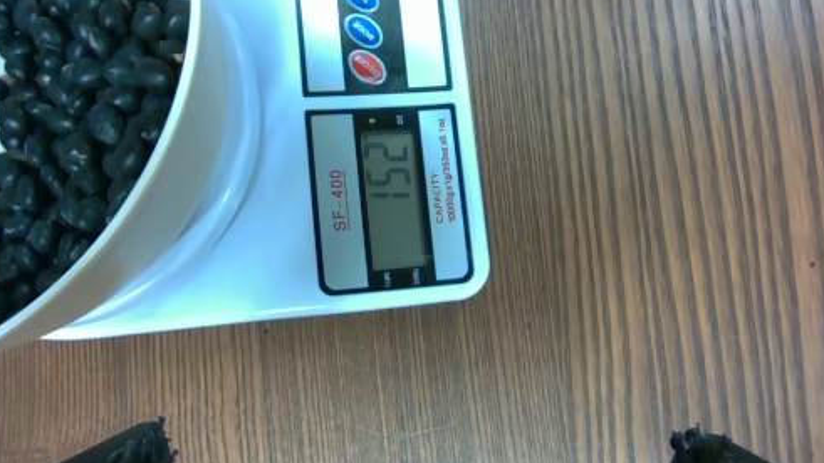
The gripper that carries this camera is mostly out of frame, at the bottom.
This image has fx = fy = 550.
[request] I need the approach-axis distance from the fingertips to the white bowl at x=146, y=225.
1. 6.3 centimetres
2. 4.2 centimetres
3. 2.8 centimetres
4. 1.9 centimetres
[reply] 2.
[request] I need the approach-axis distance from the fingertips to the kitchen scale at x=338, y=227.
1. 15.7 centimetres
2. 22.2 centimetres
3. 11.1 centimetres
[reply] 3.
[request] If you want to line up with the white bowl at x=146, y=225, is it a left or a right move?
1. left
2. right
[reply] 1.
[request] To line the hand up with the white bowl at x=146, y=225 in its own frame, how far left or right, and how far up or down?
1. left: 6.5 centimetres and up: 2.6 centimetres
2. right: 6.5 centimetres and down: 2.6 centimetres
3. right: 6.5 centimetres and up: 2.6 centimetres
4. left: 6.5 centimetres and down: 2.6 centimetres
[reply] 1.
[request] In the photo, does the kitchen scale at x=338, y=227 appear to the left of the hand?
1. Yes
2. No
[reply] 1.
